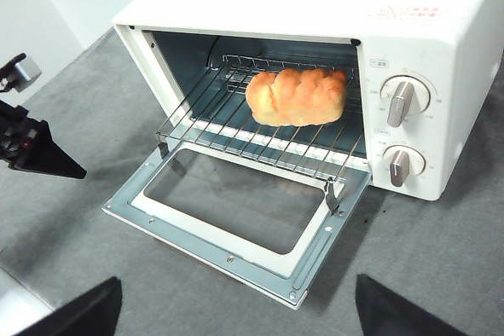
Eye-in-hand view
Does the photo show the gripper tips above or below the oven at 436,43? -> The gripper tips appear below the oven at 436,43 in the photo.
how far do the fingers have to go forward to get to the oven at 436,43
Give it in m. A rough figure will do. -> 0.16 meters or so.
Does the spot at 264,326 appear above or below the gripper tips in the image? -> The spot at 264,326 appears below the gripper tips in the image.
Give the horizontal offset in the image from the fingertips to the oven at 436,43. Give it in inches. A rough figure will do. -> Just about 5 inches right.
